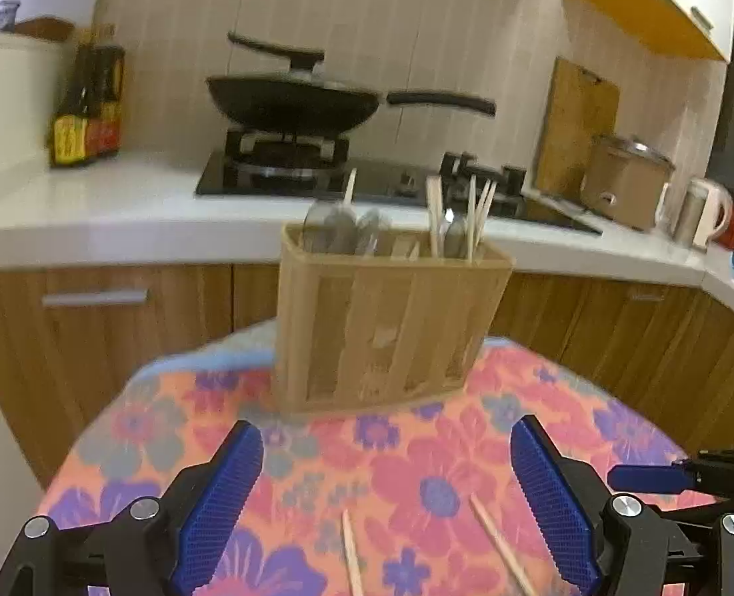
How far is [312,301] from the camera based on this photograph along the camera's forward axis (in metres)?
0.28

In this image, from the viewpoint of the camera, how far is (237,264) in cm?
45.3

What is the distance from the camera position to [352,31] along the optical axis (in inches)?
33.70

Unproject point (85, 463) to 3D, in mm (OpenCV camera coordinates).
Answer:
(-209, 117, 231)

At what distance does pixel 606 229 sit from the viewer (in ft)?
2.72

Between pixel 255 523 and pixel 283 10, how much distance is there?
1.00 metres

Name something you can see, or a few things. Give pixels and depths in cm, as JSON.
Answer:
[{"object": "floral tabletop", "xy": [442, 479], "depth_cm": 29.2}, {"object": "utensil basket", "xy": [389, 319], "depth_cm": 30.3}]

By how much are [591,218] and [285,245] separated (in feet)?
2.98

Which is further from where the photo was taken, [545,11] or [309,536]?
[545,11]

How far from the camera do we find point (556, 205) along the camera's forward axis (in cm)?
93.9

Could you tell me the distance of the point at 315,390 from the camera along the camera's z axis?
31.7cm

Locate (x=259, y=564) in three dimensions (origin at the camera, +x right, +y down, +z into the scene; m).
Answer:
(-0.068, 0.161, 0.205)

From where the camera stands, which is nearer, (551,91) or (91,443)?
(91,443)

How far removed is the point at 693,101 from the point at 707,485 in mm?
1538

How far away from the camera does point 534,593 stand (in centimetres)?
20.5

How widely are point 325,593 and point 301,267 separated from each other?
205mm

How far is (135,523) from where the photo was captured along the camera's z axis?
0.07 m

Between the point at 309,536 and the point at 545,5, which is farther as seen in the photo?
the point at 545,5
